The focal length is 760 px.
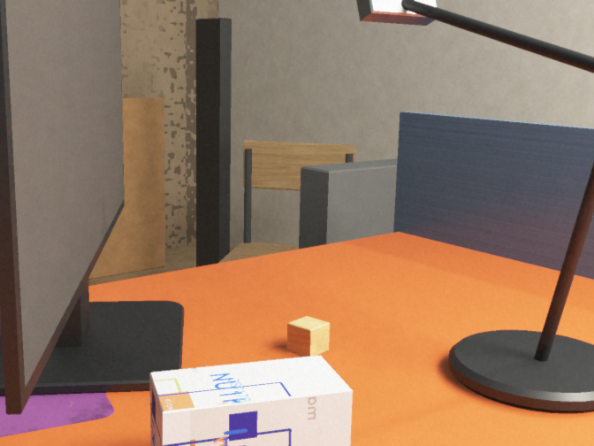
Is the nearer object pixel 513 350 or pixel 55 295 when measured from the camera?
pixel 55 295

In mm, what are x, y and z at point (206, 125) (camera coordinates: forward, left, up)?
(2916, 347, 374)

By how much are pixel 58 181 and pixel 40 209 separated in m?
0.07

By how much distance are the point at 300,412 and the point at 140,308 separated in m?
0.38

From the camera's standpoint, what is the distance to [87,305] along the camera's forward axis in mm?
739

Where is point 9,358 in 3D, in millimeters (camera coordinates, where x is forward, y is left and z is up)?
(410, 154, -72)

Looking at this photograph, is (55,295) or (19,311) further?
(55,295)

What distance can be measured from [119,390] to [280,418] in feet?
0.68

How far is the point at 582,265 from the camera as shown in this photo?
101.6cm

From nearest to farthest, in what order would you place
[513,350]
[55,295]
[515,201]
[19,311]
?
[19,311] → [55,295] → [513,350] → [515,201]

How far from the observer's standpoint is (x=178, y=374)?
500 millimetres

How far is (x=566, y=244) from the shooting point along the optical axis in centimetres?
103.1

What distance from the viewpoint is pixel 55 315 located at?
514 millimetres

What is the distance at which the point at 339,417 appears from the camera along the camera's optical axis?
483mm

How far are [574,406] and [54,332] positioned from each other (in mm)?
402

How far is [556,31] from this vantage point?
268.4cm

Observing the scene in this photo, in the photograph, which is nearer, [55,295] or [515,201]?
[55,295]

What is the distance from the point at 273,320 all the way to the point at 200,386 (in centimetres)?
33.3

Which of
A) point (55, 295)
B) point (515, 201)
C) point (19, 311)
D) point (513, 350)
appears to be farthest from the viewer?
point (515, 201)

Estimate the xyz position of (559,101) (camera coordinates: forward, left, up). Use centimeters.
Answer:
(270.0, -94.5, 43.7)

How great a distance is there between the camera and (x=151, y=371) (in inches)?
25.54

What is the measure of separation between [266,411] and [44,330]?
0.15m

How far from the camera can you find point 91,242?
0.69 m
